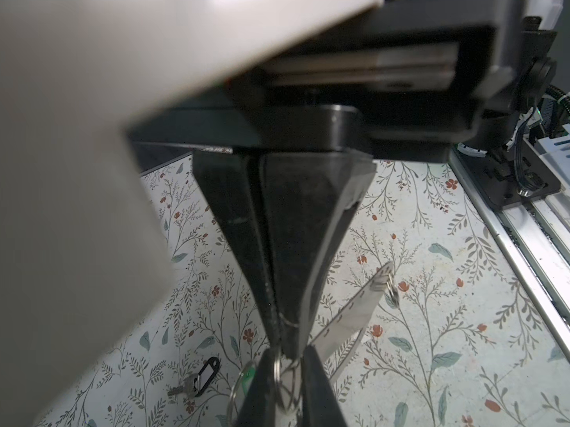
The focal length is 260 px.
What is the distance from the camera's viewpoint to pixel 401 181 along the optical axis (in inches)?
14.71

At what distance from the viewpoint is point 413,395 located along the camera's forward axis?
257 mm

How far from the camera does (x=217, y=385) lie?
0.338m

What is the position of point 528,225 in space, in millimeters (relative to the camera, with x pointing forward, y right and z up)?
(287, 270, -12)

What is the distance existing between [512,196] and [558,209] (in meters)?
0.042

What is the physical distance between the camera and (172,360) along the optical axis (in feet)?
1.253

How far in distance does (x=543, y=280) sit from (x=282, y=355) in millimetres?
306

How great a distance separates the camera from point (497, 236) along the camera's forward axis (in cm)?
29.4

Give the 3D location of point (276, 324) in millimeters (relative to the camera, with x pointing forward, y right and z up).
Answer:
(95, -3, -37)

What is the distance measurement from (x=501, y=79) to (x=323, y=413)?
0.079 m

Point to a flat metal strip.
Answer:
(351, 312)

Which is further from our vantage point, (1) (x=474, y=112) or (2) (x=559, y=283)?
(2) (x=559, y=283)

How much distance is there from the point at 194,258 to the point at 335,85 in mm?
446

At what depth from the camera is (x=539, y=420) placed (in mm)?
217

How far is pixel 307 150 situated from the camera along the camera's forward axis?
6.0cm

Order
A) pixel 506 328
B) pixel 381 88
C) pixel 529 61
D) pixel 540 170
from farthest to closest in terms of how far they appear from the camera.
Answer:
pixel 540 170, pixel 506 328, pixel 529 61, pixel 381 88

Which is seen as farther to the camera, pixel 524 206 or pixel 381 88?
pixel 524 206

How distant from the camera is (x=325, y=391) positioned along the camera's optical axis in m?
0.072
